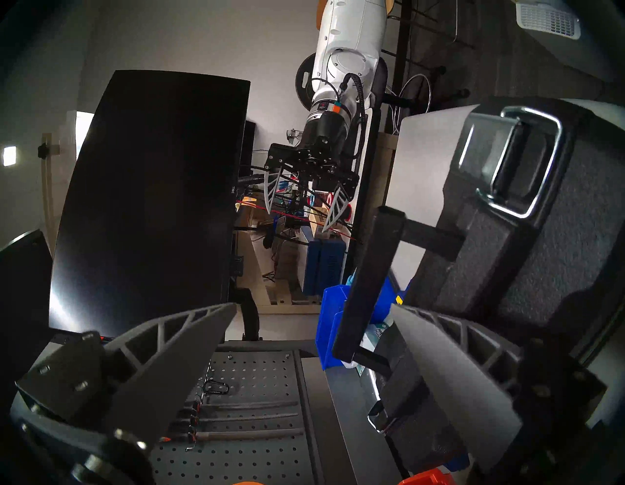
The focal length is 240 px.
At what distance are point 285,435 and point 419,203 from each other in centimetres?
54.0

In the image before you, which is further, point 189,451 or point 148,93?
point 148,93

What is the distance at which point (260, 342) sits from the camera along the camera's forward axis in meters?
0.654

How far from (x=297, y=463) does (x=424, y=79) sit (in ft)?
6.960

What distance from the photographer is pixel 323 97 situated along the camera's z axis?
37.8 centimetres

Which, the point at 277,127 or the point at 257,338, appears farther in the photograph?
the point at 277,127

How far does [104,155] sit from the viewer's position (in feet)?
1.374

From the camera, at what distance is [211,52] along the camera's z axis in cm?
175.5

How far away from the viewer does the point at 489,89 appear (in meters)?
1.111

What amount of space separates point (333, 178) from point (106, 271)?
443 millimetres

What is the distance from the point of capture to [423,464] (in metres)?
0.130

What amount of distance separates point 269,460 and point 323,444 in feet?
0.375

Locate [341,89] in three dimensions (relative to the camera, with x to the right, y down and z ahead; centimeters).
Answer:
(4.6, -24.2, 35.2)

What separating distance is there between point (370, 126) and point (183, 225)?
0.611 meters

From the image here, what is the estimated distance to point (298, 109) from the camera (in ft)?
6.575

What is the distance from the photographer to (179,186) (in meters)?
0.457

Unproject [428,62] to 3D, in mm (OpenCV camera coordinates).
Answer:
(907, -1403, 1602)

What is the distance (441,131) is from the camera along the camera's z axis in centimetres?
42.3

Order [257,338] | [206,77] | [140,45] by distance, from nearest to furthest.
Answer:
[206,77] → [257,338] → [140,45]

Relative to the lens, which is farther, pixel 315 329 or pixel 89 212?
pixel 315 329

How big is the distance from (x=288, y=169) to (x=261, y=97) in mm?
1961

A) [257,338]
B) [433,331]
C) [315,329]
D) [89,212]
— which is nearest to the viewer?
[433,331]

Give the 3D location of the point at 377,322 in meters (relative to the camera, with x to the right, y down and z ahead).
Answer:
(0.160, 0.194, 0.570)
